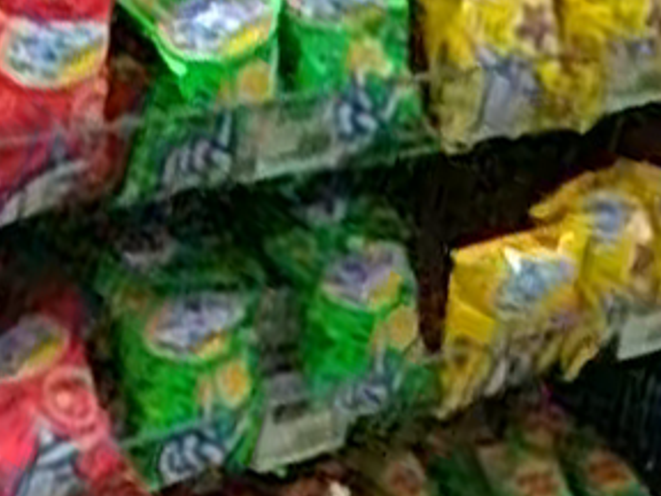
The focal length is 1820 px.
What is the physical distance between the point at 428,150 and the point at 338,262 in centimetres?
20.6

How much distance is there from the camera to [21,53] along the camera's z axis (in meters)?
1.440

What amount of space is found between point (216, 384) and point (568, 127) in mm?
432

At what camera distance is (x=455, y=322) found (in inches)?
71.34

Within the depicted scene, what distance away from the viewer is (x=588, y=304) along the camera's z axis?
1906 millimetres

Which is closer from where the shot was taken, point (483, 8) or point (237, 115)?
point (237, 115)

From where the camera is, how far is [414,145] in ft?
5.616

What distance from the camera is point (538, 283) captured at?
1.759 m

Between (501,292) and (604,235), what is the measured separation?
0.158 m

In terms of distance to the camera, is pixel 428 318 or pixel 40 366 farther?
pixel 428 318

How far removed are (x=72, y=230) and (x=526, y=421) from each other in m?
0.758

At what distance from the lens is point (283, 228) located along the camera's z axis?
6.156 ft

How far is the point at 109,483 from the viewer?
5.528 ft

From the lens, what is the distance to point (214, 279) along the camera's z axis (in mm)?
1650

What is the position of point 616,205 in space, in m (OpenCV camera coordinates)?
(0.292, -0.044, 1.854)

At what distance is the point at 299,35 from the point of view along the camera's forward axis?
1.653m

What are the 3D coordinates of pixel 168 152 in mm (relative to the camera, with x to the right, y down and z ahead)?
(-138, -81, 1567)

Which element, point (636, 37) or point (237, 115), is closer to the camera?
point (237, 115)

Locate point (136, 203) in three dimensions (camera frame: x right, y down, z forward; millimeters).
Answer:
(-169, -39, 1607)

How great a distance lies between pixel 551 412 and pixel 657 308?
321 mm

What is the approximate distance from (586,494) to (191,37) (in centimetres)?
92.4
